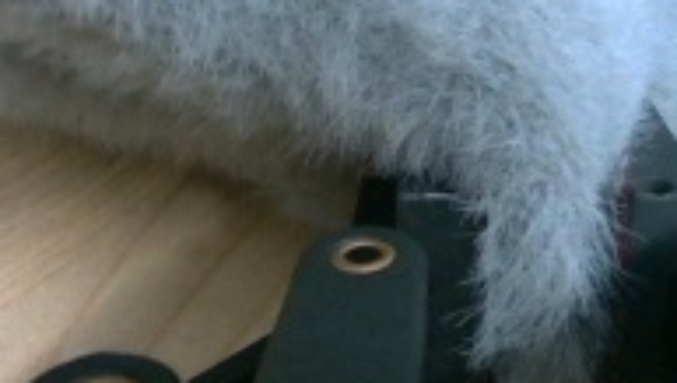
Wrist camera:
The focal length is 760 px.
Input: Which one is deeper in the image, the spot at pixel <422, 195> or the spot at pixel <398, 339>? Reply in plain English.
Output: The spot at pixel <422, 195> is the more distant one.
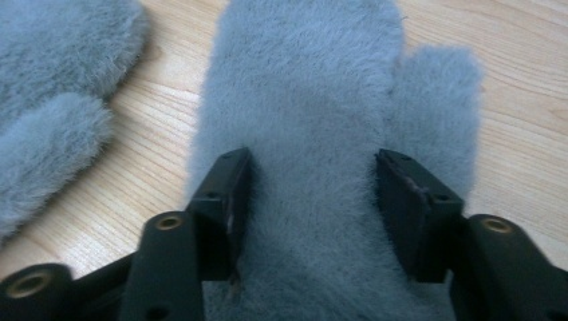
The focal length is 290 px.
Input: Which one is deeper in the image, the spot at pixel <414, 28> or the spot at pixel <35, 36>? Reply in plain English.
Output: The spot at pixel <414, 28> is the more distant one.
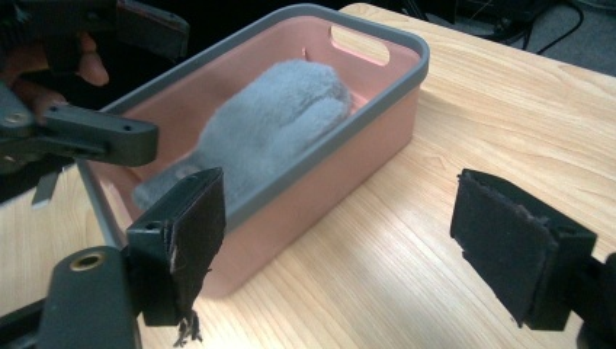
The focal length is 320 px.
Input: Which one is deeper in the image, the spot at pixel <467, 83> or the spot at pixel <561, 202>? Reply in plain English.
Output: The spot at pixel <467, 83> is the more distant one.
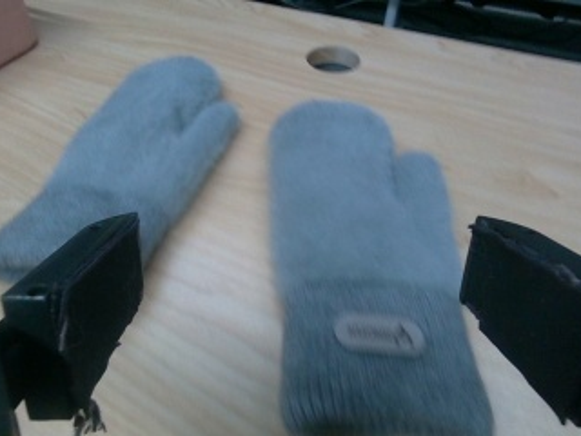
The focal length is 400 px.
Input: Which one is deeper in the image, the spot at pixel <227, 282> or the spot at pixel <164, 387>? Reply in plain English.
Output: The spot at pixel <227, 282> is the more distant one.
